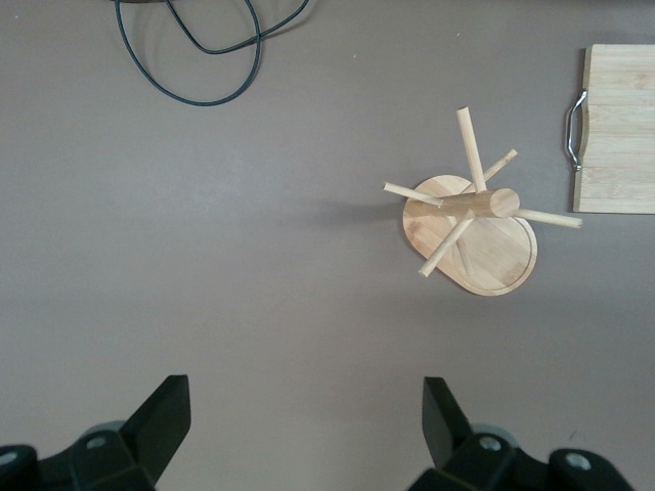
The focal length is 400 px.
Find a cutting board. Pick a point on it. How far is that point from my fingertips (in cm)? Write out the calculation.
Where the fingertips would meet: at (305, 399), depth ≈ 16.4 cm
Cutting board: at (615, 179), depth ≈ 57.8 cm
Forward = object depth − fingertip depth = 57.8 − 16.4 = 41.4 cm
Right of the fingertips ≈ 42.9 cm
Down from the fingertips ≈ -16.6 cm
Straight-line distance = √(forward² + right² + down²) = √(41.4² + 42.9² + (-16.6)²) = 61.9 cm
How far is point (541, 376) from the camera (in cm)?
62.7
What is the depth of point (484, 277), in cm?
60.5
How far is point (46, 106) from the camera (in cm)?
61.4
